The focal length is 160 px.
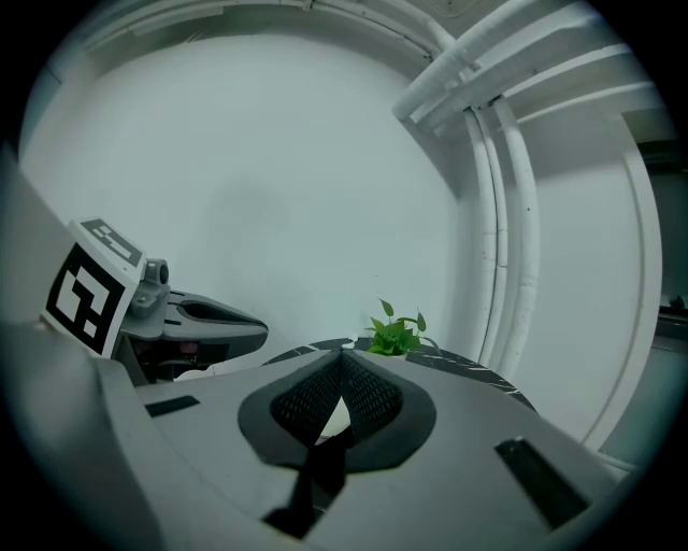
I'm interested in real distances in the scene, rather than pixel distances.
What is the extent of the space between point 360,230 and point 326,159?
1.143 ft

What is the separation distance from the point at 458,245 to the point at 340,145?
911 millimetres

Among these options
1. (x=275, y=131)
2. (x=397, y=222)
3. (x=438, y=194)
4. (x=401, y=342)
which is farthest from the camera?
(x=438, y=194)

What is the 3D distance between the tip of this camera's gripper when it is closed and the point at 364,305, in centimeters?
63.6

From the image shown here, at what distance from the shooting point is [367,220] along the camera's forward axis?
2.313ft

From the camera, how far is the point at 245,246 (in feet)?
1.75

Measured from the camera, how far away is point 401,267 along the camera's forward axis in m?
0.79

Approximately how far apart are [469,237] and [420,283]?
17.93 inches

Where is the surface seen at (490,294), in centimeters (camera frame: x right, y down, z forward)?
(66.0, 10.0, 58.6)

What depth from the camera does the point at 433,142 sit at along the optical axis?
2.773ft

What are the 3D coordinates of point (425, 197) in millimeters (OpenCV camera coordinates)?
(459, -428, 826)

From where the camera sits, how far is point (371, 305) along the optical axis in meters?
0.74

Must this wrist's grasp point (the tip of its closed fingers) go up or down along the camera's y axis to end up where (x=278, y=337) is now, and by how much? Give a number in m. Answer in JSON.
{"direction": "down", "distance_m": 0.206}

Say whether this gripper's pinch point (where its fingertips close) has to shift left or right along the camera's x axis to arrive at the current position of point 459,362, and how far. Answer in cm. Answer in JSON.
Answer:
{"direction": "right", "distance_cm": 43.3}

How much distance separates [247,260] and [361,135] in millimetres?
790

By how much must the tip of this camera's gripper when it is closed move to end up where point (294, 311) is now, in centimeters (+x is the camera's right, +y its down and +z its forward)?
(-19.3, 10.2, 50.8)

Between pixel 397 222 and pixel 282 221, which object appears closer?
pixel 282 221

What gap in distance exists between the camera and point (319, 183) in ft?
2.02

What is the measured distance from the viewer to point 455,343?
877mm

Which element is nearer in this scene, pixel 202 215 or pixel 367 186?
pixel 202 215

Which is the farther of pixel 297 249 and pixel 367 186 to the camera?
pixel 367 186

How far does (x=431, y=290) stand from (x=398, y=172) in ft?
2.22

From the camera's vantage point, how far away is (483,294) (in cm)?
61.2

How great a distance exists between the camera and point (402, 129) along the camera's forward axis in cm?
75.5

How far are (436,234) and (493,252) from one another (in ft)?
1.14

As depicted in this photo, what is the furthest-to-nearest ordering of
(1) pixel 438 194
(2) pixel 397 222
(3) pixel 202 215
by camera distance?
1. (1) pixel 438 194
2. (2) pixel 397 222
3. (3) pixel 202 215

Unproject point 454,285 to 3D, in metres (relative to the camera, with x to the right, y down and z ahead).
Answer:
(0.712, 0.088, 0.939)
